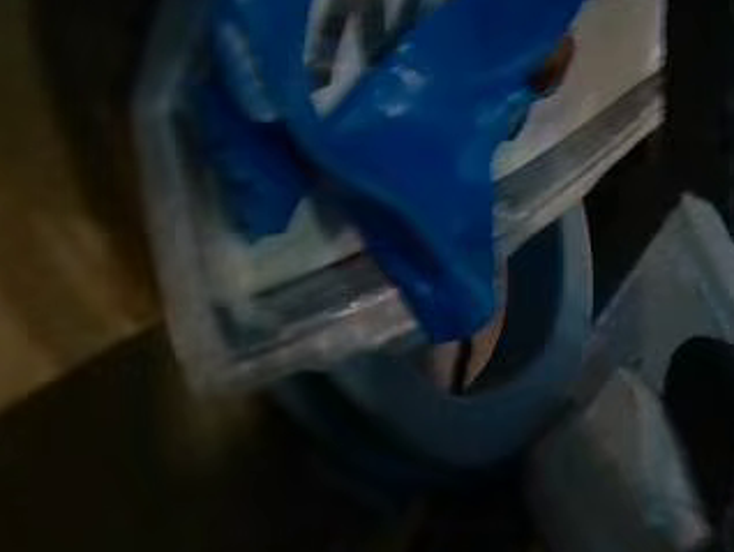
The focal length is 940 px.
<question>I'd like the distance from the camera to the surface at (305,227). Give it in inches.</question>
<answer>Around 2.6 inches.</answer>
<question>Determine whether the surface at (351,467) or the surface at (26,391) is closer to the camera.</question>
<answer>That would be the surface at (26,391).</answer>
<question>For this image, is the surface at (333,530) less than 1.9 inches away from the camera?</question>
<answer>nope</answer>
<question>How far do you reckon the surface at (351,467) is from the surface at (532,513)? Give it in inches.</question>
<answer>Approximately 0.6 inches.</answer>
<question>I'd like the distance from the camera to the surface at (532,513). Give it in inches.</question>
<answer>Its depth is about 3.1 inches.</answer>
<question>Can you estimate how far the surface at (379,500) is from the surface at (26,391)? Give it in inches.</question>
<answer>It's about 1.3 inches.</answer>
